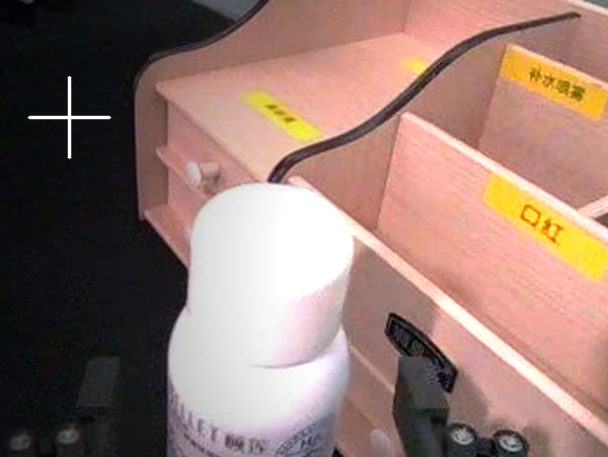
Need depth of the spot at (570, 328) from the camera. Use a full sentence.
The spot at (570, 328) lies at roughly 252 mm from the camera.
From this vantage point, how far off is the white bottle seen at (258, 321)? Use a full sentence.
The depth at the white bottle seen at (258, 321) is 142 mm.
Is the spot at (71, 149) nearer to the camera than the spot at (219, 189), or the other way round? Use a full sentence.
Comparing how far the spot at (219, 189) and the spot at (71, 149) are from the camera, the nearer is the spot at (219, 189).
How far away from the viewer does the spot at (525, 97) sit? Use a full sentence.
Relative to the camera, the spot at (525, 97) sits at a depth of 307 mm.
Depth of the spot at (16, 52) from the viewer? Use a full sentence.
The distance between the camera and the spot at (16, 52) comes out to 537 mm.
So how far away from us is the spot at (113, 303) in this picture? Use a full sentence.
The range from the camera to the spot at (113, 303) is 325 mm.
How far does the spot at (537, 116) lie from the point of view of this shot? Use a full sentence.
The camera sees the spot at (537, 116) at a depth of 306 mm.
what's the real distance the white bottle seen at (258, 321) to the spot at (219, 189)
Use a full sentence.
The distance separating the white bottle seen at (258, 321) and the spot at (219, 189) is roughly 183 mm.
